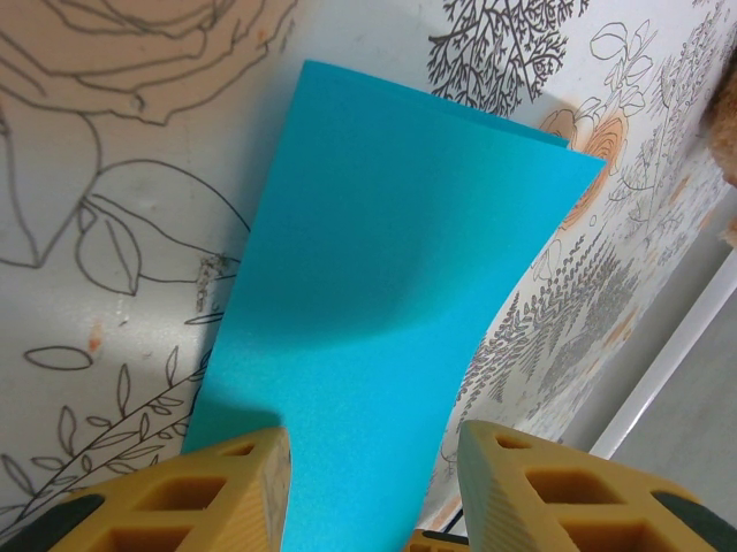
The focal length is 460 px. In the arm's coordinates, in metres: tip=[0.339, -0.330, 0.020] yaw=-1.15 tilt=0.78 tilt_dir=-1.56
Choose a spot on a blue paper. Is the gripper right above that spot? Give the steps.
Blue paper: pixel (410, 204)
Spot straight below the gripper: (335, 407)
Error right in the image ≈ 0.018 m
Error up in the image ≈ 0.046 m
Image right, in the arm's axes = (cos(yaw), sin(yaw)) = (cos(-1.15), sin(-1.15)) = (0.408, -0.913)
Image up, in the arm's axes = (-sin(yaw), cos(yaw)) = (0.913, 0.408)
Move = error right × image right + error up × image up = 0.018 × (0.408, -0.913) + 0.046 × (0.913, 0.408) = (0.049, 0.002) m
Goal = tip + move = (0.339, -0.330) + (0.049, 0.002) = (0.388, -0.328) m
Length of the move = √(0.049² + 0.002²) = 0.049 m
Lined up (within 0.02 m)? 0.049 ≥ 0.02, so no
